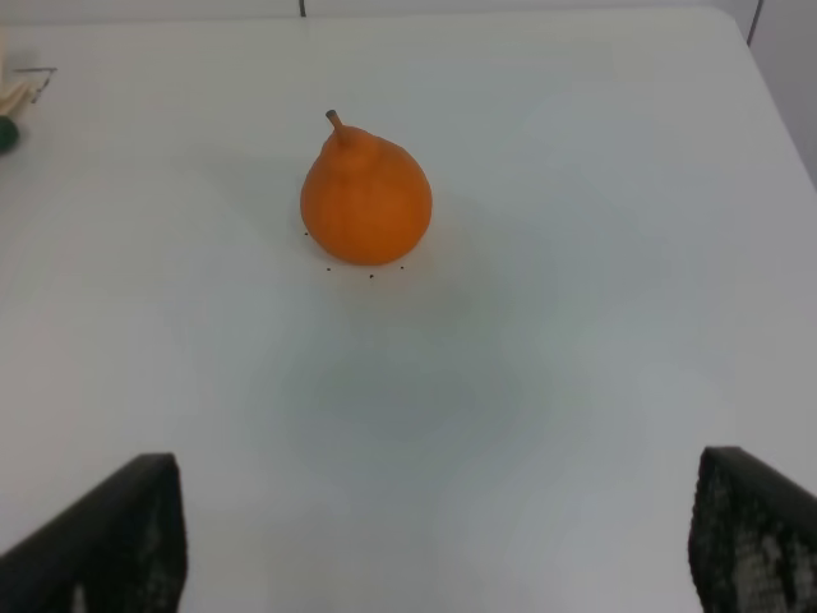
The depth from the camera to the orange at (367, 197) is 17.7 inches.
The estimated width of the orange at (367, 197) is 3.1 inches.
